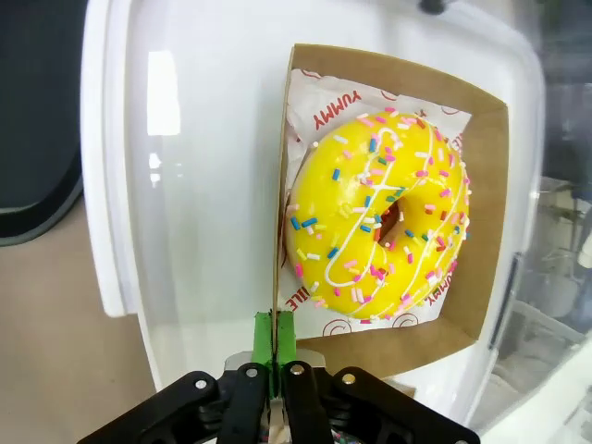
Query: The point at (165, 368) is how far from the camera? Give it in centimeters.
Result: 16.7 cm
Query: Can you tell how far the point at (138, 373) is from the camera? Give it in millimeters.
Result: 176 mm
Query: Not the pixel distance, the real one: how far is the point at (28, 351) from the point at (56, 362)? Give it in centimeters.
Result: 2.1 cm
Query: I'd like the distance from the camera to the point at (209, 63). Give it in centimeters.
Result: 14.0 cm
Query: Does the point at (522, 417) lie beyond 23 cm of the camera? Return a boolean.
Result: True
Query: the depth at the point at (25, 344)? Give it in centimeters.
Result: 14.6 cm
